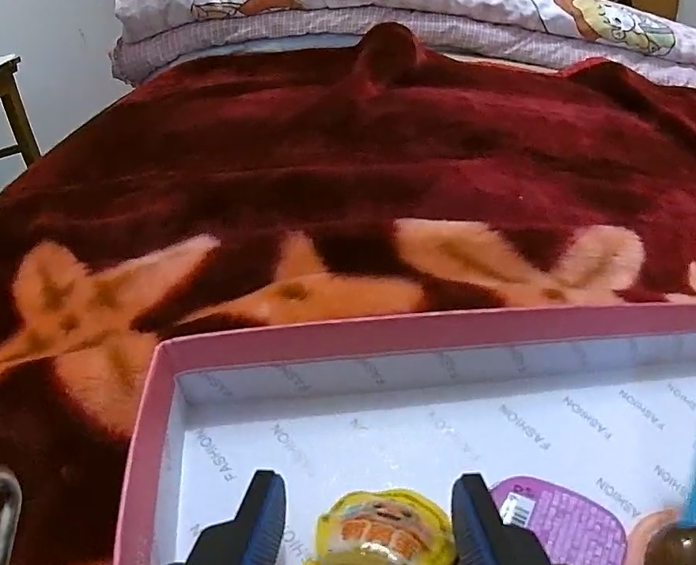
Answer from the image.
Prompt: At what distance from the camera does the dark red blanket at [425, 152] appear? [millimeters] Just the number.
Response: 355

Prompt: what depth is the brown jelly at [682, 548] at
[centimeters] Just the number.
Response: 10.3

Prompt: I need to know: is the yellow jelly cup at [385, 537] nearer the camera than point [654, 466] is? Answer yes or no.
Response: yes

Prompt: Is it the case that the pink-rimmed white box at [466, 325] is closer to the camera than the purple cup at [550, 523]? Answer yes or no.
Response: no

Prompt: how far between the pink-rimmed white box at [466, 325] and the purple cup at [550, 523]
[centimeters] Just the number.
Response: 6.9

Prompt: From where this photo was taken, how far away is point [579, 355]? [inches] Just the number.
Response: 6.5

